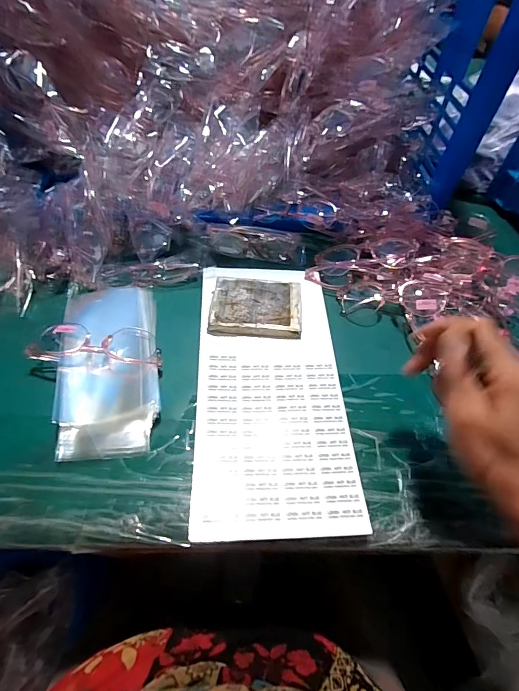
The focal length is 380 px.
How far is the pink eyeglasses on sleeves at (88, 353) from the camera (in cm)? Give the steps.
Opposite edges: (24, 352), (160, 351)
Real span ≈ 13.7 cm
Span in pixels = √((160 − 24)² + (352 − 351)²) = 136 px
Depth = focal length × real span / span in pixels = 380 × 13.7 / 136 = 38.3 cm
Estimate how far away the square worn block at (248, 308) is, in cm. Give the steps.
Opposite edges: (209, 306), (301, 310)
Real span ≈ 10.3 cm
Span in pixels = √((301 − 209)² + (310 − 306)²) = 92 px
Depth = focal length × real span / span in pixels = 380 × 10.3 / 92 = 42.5 cm
